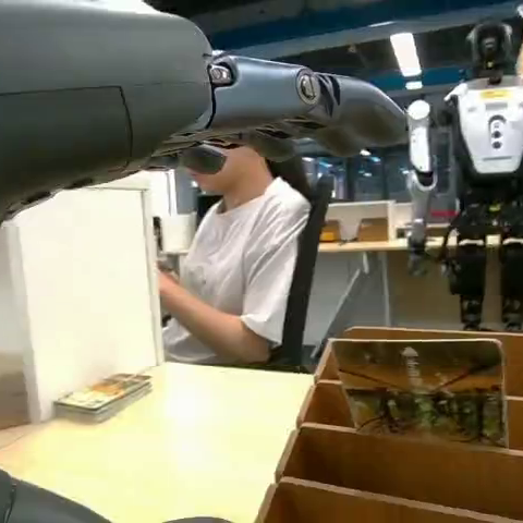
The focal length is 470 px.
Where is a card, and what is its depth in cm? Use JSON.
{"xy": [422, 386], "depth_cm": 15.7}
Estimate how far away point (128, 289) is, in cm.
58.4
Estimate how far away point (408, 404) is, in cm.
16.4
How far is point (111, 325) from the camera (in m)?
0.560
